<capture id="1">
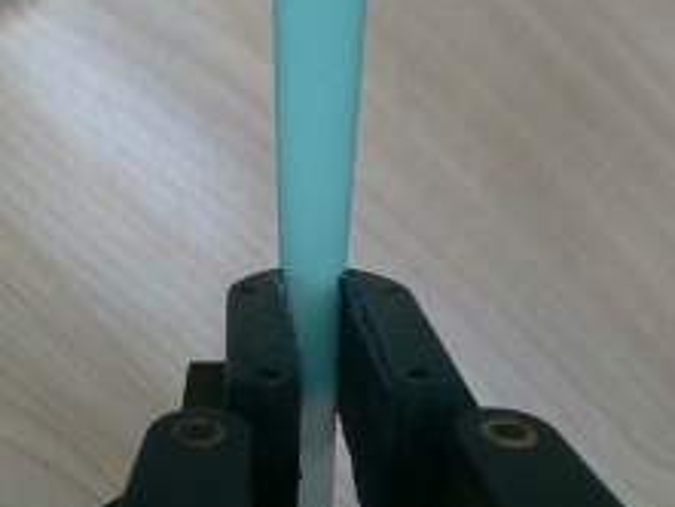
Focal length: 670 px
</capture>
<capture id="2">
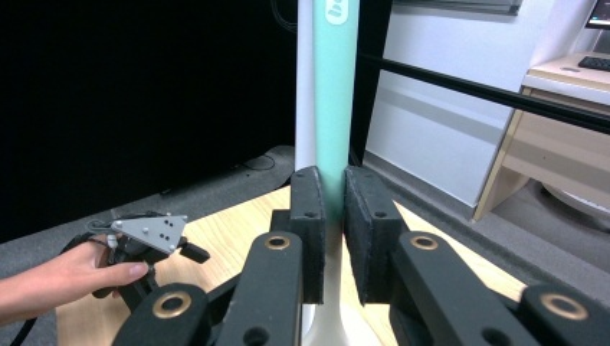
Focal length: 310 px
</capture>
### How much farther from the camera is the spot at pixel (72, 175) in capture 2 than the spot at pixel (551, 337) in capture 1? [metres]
1.099m

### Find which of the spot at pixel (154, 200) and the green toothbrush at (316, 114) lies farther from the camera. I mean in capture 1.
the spot at pixel (154, 200)

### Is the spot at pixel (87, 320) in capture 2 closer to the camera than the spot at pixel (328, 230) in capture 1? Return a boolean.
false

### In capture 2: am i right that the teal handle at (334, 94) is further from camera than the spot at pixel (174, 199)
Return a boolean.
false

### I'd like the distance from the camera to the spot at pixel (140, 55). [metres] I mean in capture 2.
1.234m

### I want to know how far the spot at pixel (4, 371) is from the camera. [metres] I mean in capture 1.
0.166m

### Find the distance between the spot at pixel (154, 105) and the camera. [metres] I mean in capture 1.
0.188m

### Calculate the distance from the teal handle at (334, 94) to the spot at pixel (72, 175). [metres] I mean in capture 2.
1.549m

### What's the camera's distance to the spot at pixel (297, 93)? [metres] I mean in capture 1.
0.085m

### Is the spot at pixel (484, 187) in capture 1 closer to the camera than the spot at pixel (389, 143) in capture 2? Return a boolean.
true

